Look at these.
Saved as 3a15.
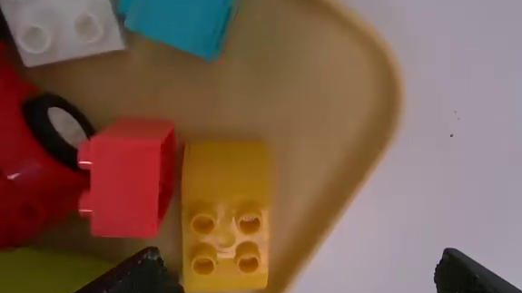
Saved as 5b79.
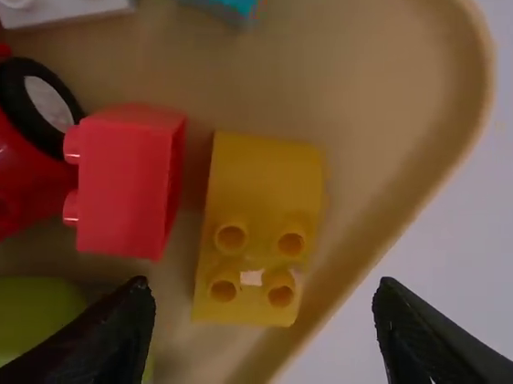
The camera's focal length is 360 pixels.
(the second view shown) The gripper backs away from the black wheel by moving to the right.
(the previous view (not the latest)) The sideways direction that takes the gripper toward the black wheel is left.
